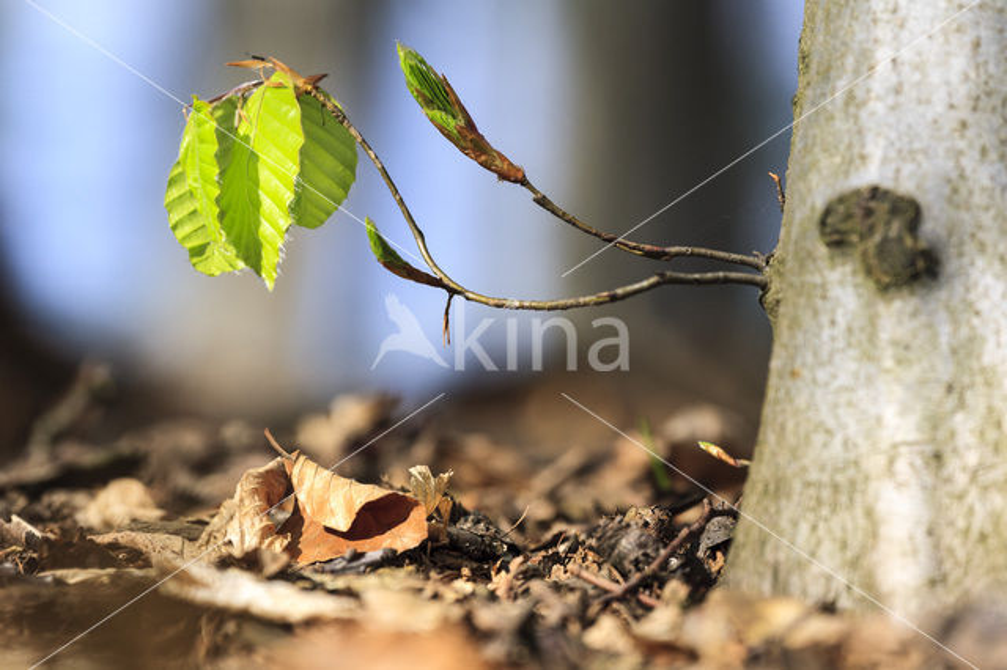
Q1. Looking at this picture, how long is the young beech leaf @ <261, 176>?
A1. Around 1.8 in long.

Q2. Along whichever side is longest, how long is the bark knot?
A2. My estimate is 0.8 in.

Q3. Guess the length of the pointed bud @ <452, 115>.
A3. Roughly 1.4 in.

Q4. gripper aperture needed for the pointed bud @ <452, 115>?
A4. That'd be about 0.3 in.

